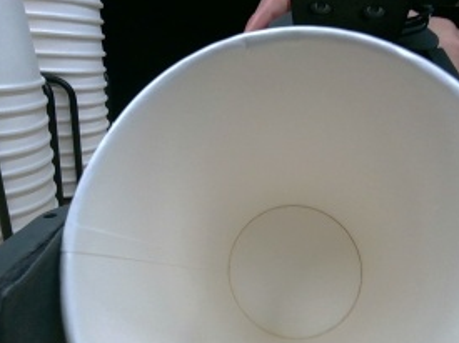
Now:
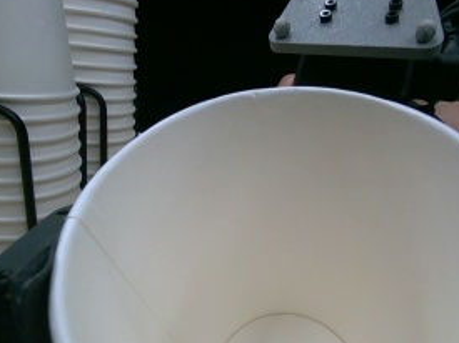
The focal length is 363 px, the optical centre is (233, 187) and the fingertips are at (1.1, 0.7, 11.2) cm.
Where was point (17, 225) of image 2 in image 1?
out of view
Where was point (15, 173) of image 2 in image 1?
out of view
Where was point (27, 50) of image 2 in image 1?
out of view
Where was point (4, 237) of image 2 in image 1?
out of view
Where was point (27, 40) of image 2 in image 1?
out of view
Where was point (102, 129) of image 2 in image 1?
[73, 119]
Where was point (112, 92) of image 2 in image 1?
[81, 80]
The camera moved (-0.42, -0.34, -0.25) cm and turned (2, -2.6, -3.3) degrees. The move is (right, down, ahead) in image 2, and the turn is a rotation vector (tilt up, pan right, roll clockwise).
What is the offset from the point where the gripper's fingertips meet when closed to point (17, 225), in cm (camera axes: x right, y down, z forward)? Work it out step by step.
In image 1: out of view, so can't triangulate
Depth by eye ≈ 25.6 cm
Right of the camera ≈ -15.4 cm
Down from the camera ≈ 2.7 cm
Offset = (right, down, depth) - fingertips = (-15.4, 2.7, 25.6) - (1.1, 0.7, 11.2) = (-16.5, 2.0, 14.4) cm
Between the fingers? no
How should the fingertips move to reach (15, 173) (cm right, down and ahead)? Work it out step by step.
In image 1: out of view, so can't triangulate
Depth by eye ≈ 24.3 cm
Right of the camera = (x - centre x) * depth / focal length = (15 - 233) * 24.3 / 363 = -14.6 cm
Down from the camera = (y - centre y) * depth / focal length = (173 - 187) * 24.3 / 363 = -0.9 cm
Offset = (right, down, depth) - fingertips = (-14.6, -0.9, 24.3) - (1.1, 0.7, 11.2) = (-15.7, -1.6, 13.1) cm
Between the fingers? no
